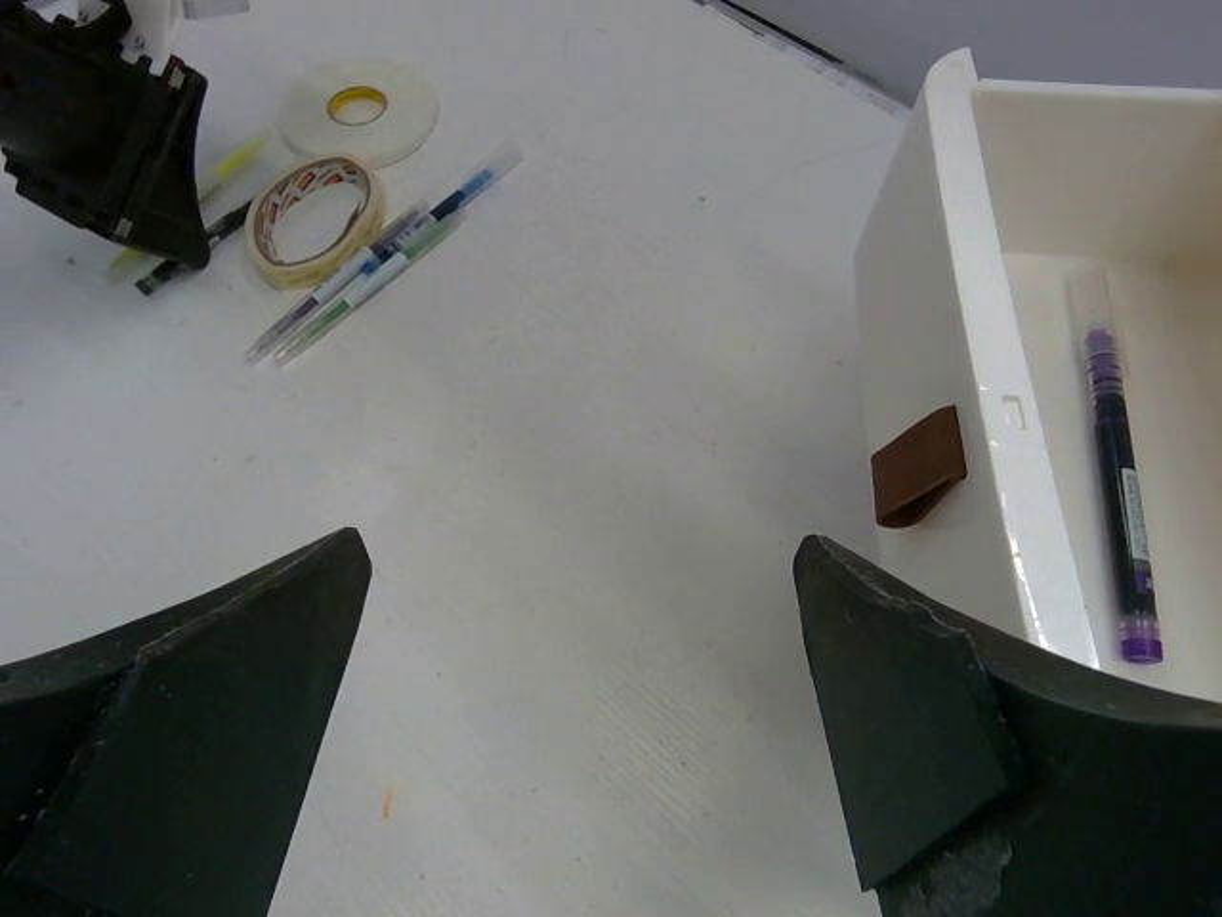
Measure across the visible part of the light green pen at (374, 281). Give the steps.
True size ≈ 15.3 cm
Opposite edges: (275, 361), (460, 213)
Size in pixels = √((460 − 275)² + (361 − 213)²) = 237 px
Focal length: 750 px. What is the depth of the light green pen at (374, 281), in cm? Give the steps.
Distance from the camera = focal length × true size / size in pixels = 750 × 15.3 / 237 = 48.4 cm
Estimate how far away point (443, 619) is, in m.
0.374
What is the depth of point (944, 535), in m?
0.187
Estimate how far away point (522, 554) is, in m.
0.390
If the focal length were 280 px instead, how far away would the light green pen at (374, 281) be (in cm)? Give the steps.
Distance from the camera = focal length × true size / size in pixels = 280 × 15.3 / 237 = 18.1 cm
